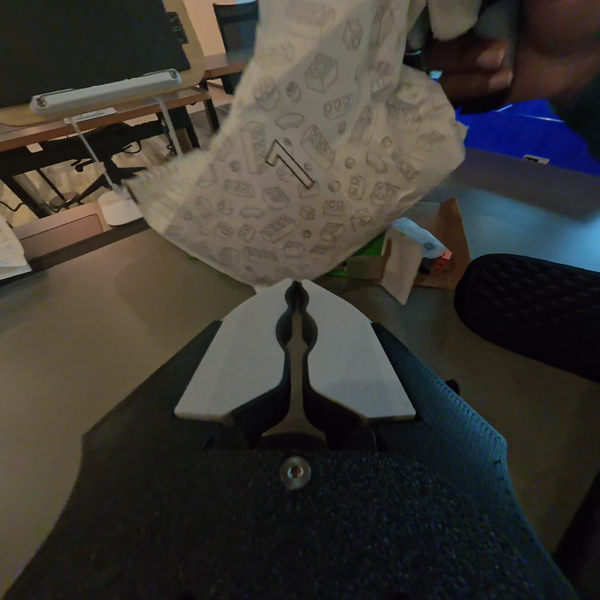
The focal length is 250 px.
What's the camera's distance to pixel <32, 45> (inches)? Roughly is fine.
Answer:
Approx. 13 inches
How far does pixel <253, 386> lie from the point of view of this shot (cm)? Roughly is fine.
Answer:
Approx. 7 centimeters
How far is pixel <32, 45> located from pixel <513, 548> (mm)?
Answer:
Approx. 615 millimeters
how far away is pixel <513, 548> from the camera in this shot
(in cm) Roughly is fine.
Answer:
Approx. 4 centimeters
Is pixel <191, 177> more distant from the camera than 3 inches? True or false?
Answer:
True
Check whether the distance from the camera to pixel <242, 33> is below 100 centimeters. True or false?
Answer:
False
